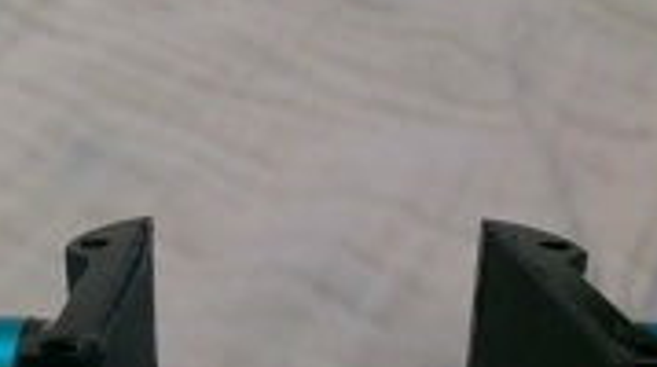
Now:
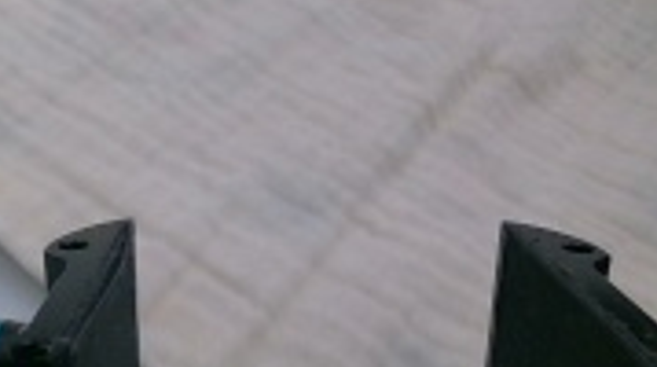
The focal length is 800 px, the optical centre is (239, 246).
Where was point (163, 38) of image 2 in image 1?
out of view
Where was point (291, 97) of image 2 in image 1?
out of view
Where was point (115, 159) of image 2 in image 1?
out of view
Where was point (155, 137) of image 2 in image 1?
out of view
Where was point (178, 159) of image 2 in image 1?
out of view
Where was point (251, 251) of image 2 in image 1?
out of view
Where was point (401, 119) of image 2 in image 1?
out of view
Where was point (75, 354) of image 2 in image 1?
on the gripper
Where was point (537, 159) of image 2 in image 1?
out of view
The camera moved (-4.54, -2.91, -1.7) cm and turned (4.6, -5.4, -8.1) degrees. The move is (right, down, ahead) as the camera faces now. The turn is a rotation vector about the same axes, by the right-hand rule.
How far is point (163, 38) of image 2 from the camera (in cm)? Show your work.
Match in image 1: out of view, so can't triangulate
Depth by eye ≈ 21.9 cm
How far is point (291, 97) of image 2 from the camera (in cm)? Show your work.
Match in image 1: out of view, so can't triangulate
Depth by eye ≈ 21.0 cm
